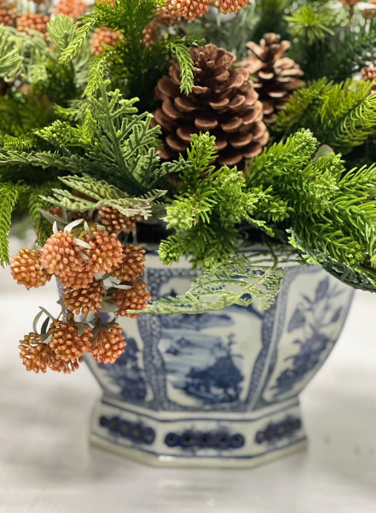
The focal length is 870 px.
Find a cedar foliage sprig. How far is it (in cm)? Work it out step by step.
Location: (212, 208)
Edge pixels: (194, 264), (214, 137)
Size in pixels = √((214 − 194)² + (264 − 137)²) = 129 px
True size ≈ 8.2 cm
Depth = focal length × true size / size in pixels = 870 × 8.2 / 129 = 55.3 cm
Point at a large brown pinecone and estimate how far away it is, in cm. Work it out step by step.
Location: (211, 108)
Edge pixels: (169, 69), (260, 151)
Size in pixels = √((260 − 169)² + (151 − 69)²) = 122 px
True size ≈ 8.3 cm
Depth = focal length × true size / size in pixels = 870 × 8.3 / 122 = 59.2 cm
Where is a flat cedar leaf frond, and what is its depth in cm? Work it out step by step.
Location: (223, 290)
Edge pixels: (130, 311), (283, 274)
Size in pixels = √((283 − 130)² + (311 − 274)²) = 157 px
True size ≈ 9.5 cm
Depth = focal length × true size / size in pixels = 870 × 9.5 / 157 = 52.6 cm
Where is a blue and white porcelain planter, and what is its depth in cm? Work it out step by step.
Location: (218, 374)
Edge pixels: (91, 438), (349, 304)
Size in pixels = √((349 − 91)² + (438 − 304)²) = 291 px
True size ≈ 22.9 cm
Depth = focal length × true size / size in pixels = 870 × 22.9 / 291 = 68.5 cm
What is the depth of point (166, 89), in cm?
59.5
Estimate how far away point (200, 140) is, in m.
0.533
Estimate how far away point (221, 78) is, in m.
0.582
